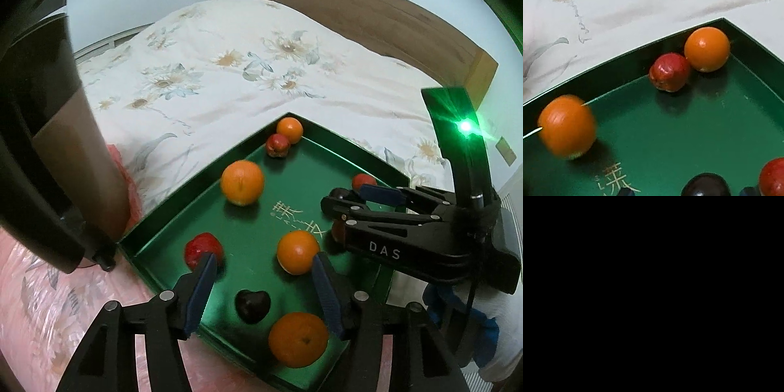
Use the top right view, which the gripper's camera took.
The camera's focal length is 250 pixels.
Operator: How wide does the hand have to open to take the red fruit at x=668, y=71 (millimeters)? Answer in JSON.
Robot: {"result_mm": 34}
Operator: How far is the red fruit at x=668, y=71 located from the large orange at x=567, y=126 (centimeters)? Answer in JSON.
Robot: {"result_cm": 8.6}
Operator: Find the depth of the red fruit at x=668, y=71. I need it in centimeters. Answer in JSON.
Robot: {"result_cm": 18.7}
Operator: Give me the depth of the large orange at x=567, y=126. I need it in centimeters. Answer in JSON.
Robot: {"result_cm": 15.2}
